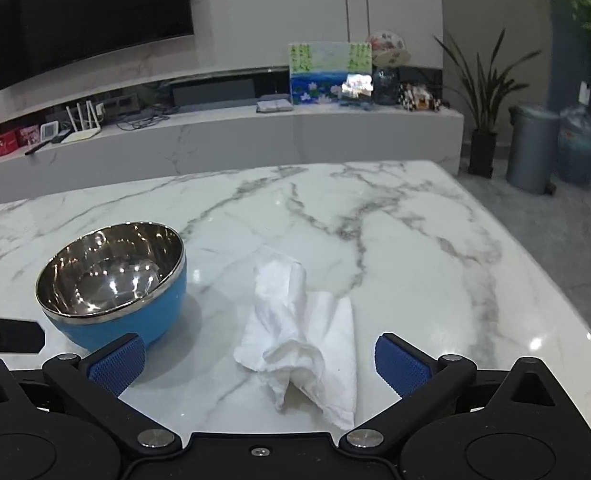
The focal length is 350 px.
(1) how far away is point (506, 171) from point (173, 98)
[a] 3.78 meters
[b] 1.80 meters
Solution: [b] 1.80 meters
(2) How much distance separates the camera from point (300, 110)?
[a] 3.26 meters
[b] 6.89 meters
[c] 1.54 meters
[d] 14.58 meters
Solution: [c] 1.54 meters
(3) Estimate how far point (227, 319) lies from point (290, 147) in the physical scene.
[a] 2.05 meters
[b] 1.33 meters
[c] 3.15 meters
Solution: [b] 1.33 meters
